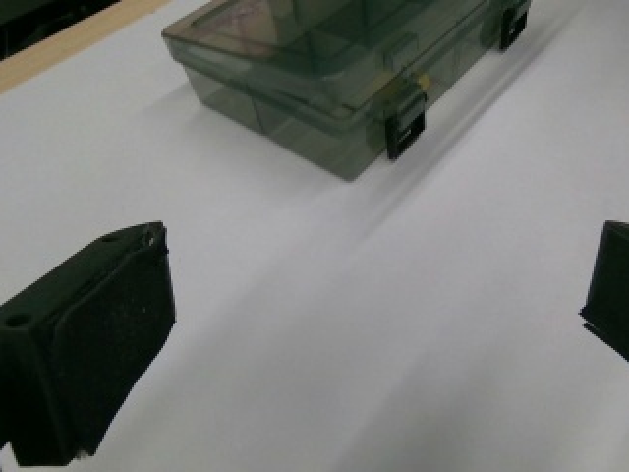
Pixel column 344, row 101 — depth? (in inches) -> The camera is 7.1 in from pixel column 344, row 101.
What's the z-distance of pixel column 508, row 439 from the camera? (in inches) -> Approximately 5.4 in.
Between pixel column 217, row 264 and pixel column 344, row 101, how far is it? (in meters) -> About 0.092 m apart.
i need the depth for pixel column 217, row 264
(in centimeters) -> Roughly 19.9 cm from the viewpoint.
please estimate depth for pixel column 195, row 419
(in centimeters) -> I'd say 15.9 cm.
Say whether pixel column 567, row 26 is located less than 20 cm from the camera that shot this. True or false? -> false
